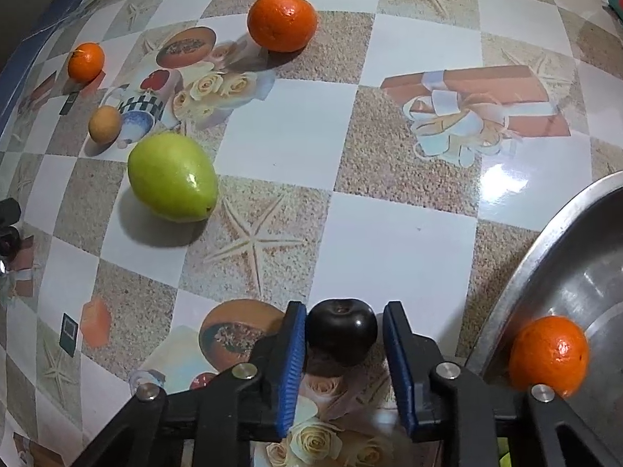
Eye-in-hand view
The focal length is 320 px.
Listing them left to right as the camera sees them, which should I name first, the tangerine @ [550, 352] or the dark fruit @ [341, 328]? The dark fruit
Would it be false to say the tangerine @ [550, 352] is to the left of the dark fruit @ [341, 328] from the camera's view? Yes
